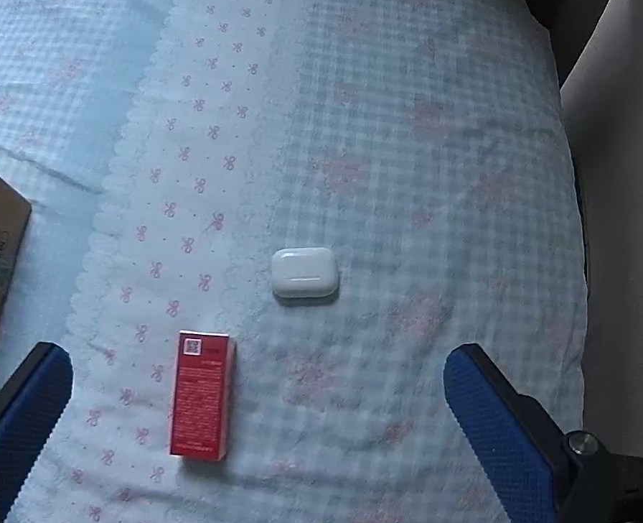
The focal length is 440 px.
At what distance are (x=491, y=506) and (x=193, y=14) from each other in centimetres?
62.8

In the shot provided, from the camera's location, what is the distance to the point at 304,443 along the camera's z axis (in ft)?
1.137

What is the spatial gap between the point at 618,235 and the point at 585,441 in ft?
1.973

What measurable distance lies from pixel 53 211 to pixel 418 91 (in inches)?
16.21

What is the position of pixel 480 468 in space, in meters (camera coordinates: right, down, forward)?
(0.148, 0.187, 0.348)

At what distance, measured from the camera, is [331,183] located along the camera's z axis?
416mm

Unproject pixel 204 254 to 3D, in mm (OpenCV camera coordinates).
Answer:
(-105, -6, 389)

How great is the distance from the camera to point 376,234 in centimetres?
40.5

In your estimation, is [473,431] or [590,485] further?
[473,431]

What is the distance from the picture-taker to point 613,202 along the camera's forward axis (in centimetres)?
55.4

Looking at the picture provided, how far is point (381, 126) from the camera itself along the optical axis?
1.437ft

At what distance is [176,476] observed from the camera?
0.327 metres

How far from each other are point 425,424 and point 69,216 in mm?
390

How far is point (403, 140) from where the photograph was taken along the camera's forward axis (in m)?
0.435

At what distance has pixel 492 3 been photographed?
0.515 m

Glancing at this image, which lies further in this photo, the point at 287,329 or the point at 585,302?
the point at 585,302

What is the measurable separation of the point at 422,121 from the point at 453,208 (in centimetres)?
10.2

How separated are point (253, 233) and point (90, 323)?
0.574ft

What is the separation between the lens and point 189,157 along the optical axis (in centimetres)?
41.2

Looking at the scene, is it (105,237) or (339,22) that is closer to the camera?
(105,237)

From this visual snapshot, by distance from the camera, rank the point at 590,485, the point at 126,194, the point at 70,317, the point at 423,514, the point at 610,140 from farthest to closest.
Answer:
the point at 610,140, the point at 126,194, the point at 70,317, the point at 423,514, the point at 590,485

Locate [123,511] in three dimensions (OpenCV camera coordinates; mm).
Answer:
(-162, 224, 312)

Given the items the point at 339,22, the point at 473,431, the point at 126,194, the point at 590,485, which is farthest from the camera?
the point at 339,22
